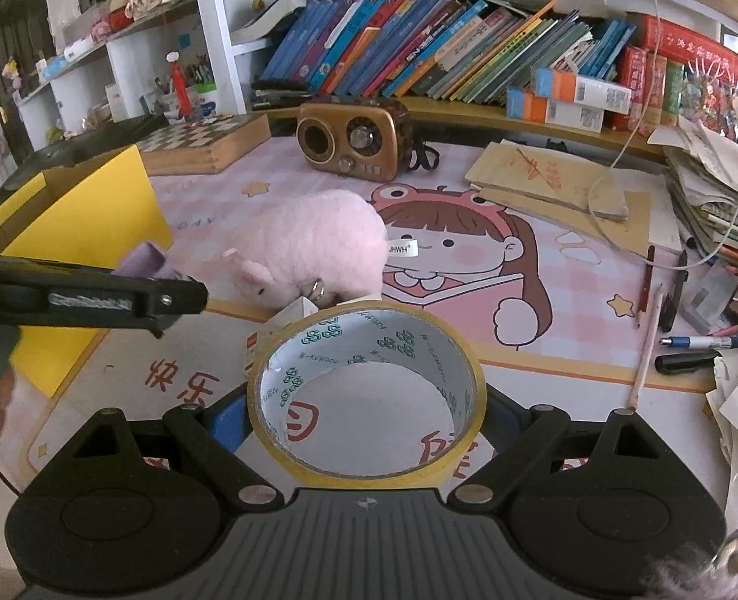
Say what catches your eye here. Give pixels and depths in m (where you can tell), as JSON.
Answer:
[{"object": "chessboard box", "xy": [202, 142], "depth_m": 0.457}, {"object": "brown retro radio", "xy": [354, 140], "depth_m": 0.364}, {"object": "pencil", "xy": [648, 347], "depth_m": 0.203}, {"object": "small white box", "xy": [290, 318]}, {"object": "pink plush pig", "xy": [315, 239], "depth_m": 0.215}, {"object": "yellow tape roll", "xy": [300, 367], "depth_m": 0.142}]

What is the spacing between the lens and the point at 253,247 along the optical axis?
218 mm

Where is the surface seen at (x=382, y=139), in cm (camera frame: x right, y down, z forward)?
(1.4, -16.4, 35.3)

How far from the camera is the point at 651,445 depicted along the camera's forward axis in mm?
61

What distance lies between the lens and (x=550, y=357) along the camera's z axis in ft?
0.70

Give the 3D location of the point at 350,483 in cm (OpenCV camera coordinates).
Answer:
(-0.5, 5.0, 9.2)

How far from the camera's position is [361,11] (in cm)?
44.6

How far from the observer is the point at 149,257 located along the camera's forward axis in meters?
0.17

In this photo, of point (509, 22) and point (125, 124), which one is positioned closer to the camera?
point (509, 22)

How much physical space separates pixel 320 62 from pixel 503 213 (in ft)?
1.39

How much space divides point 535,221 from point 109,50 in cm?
97.1

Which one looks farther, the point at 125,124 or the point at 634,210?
the point at 125,124

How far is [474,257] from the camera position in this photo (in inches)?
11.44

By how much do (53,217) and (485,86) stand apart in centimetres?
56.3

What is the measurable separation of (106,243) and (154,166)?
309mm

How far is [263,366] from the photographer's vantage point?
0.400ft

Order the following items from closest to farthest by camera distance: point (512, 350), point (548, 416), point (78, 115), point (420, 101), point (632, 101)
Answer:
point (548, 416) → point (512, 350) → point (632, 101) → point (420, 101) → point (78, 115)

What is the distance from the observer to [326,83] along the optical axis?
550 mm
